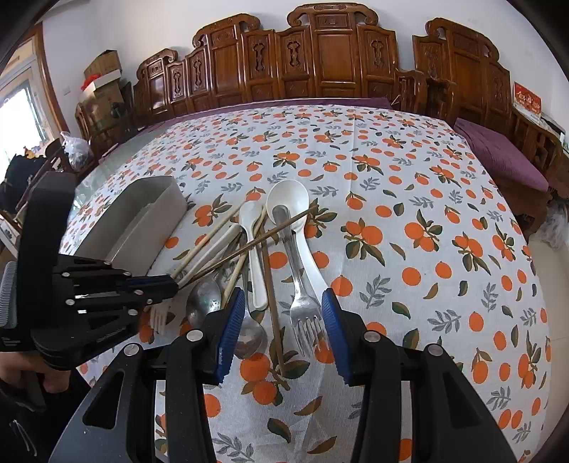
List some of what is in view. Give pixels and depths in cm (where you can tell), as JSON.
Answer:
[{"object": "metal fork", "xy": [306, 321], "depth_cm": 17.9}, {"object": "purple cushioned bench", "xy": [498, 157]}]

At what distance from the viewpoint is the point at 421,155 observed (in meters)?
0.330

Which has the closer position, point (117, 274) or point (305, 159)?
point (117, 274)

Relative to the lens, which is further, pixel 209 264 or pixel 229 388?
pixel 209 264

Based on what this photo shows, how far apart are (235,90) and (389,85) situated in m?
0.954

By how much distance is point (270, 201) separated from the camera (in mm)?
267

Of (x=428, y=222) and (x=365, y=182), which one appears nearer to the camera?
(x=428, y=222)

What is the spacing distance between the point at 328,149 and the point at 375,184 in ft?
0.431

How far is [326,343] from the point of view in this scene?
16.3 cm

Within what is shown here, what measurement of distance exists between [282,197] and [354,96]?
3.719ft

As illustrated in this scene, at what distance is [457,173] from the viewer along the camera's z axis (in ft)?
0.944

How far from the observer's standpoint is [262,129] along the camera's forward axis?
490mm

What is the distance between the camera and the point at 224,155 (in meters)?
0.414

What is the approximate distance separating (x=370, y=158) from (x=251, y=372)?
352 mm

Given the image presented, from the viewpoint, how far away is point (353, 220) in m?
0.247

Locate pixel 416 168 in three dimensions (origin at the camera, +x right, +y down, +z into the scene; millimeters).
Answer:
(223, -119, 304)

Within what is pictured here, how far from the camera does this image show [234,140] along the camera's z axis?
46.5cm

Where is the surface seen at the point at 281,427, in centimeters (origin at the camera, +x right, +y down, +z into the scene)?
(-0.1, 14.1, 12.1)
